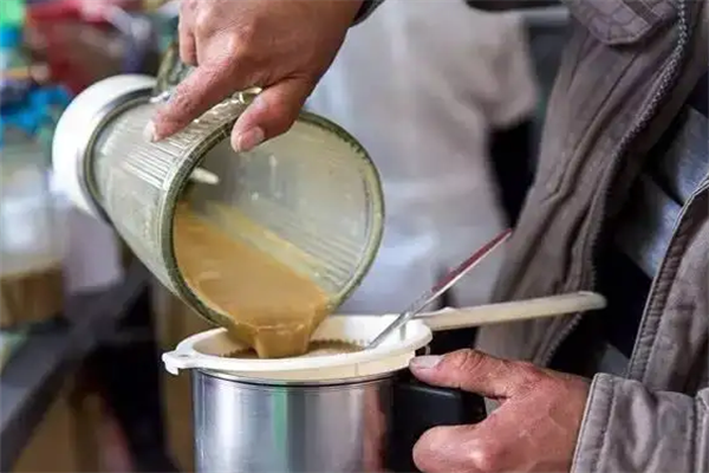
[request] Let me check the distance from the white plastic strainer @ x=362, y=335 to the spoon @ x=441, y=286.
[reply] 0.2 ft.
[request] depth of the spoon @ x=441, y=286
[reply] 3.8 ft.
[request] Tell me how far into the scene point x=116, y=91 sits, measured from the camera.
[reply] 4.4 ft.
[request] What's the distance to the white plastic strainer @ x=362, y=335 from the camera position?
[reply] 3.9 ft.
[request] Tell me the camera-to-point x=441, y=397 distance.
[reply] 3.6 ft.
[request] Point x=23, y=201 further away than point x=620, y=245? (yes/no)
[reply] Yes.
